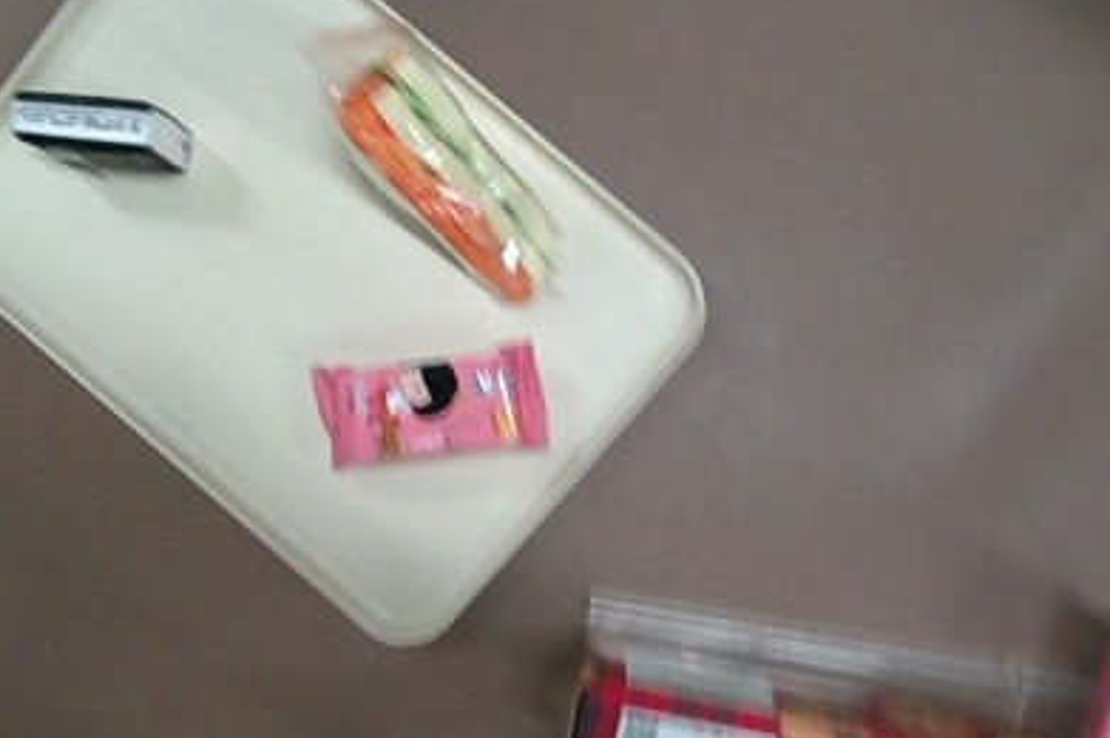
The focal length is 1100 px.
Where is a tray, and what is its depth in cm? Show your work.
Position in the image: (191, 293)
Endpoints: (42, 31), (572, 485)
Size in the image = √((572 - 42)² + (485 - 31)²) = 698 px
Real size ≈ 38.9 cm
Distance from the camera = focal length · real size / size in the image = 1100 · 38.9 / 698 = 61.3 cm
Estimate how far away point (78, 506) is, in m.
0.625
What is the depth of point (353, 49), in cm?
59.5
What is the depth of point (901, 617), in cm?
60.1
